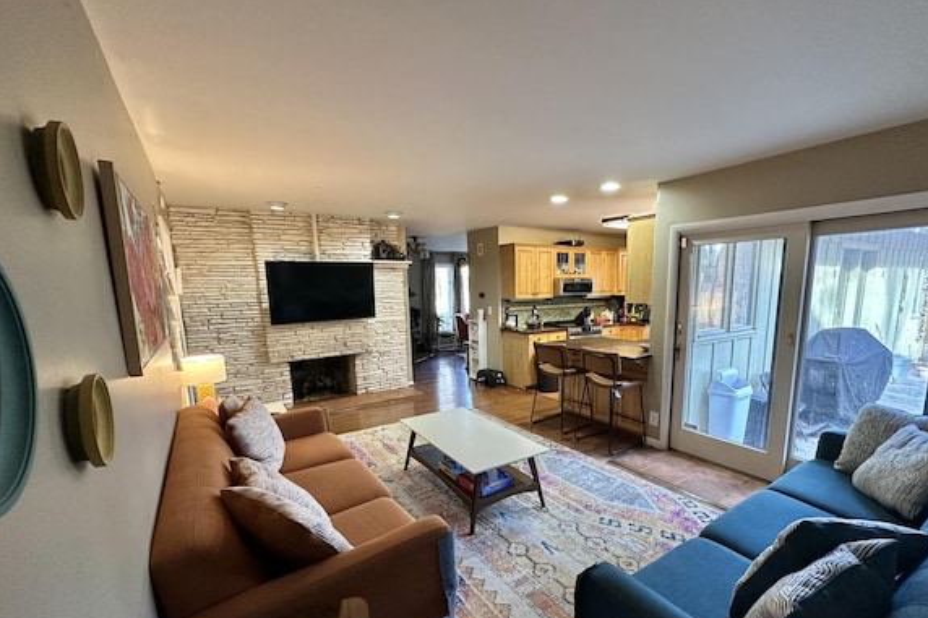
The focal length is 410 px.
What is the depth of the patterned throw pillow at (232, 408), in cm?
262.7
